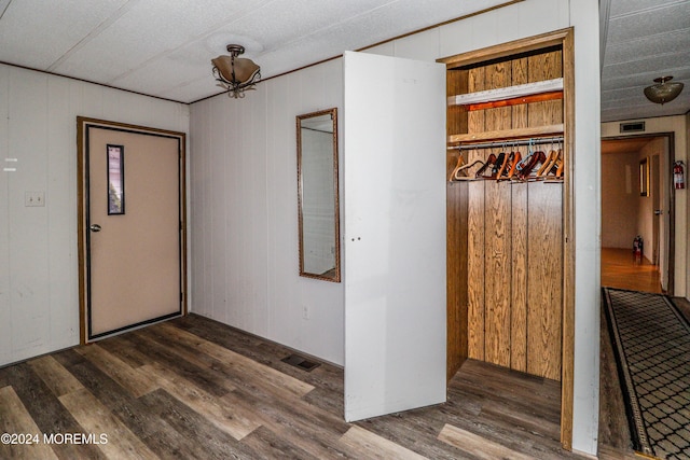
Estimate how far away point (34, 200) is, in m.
3.08
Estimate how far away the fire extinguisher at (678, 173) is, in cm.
469.5
